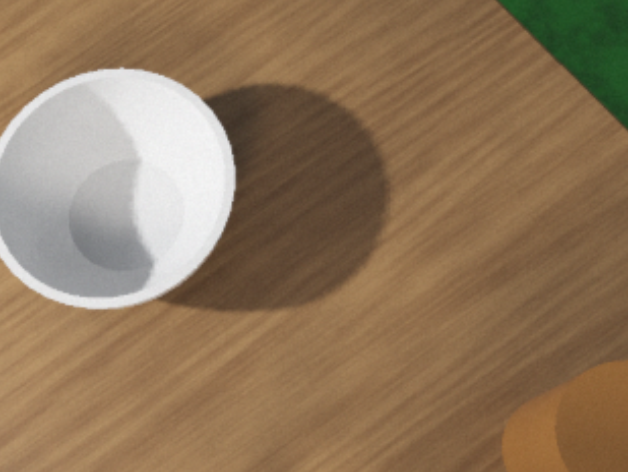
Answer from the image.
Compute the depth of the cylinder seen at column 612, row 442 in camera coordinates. about 200 mm
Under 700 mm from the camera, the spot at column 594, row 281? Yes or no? yes
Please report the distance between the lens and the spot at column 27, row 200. about 263 mm
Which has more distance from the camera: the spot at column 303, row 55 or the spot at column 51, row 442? the spot at column 303, row 55
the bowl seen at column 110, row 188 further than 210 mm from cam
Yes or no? yes
